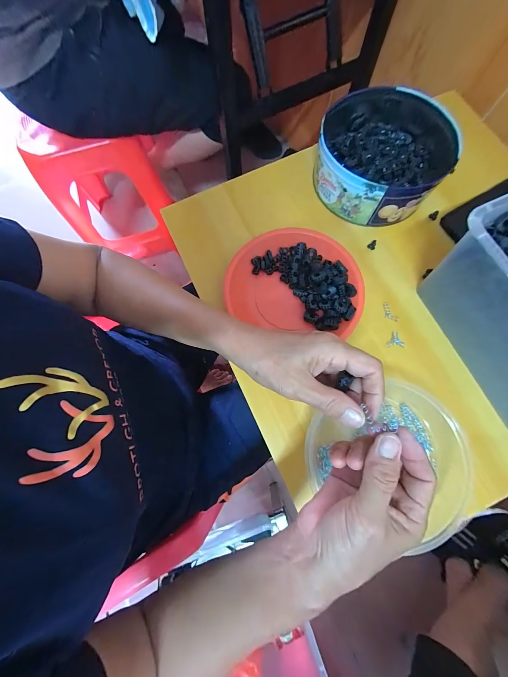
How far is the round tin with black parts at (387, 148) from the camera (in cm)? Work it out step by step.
Edge pixels: (316, 153), (461, 153)
True size ≈ 22.8 cm
Apparent size = 461 - 316 = 145 px
Focal length ≈ 260 px
Distance = focal length × true size / apparent size = 260 × 22.8 / 145 = 40.9 cm
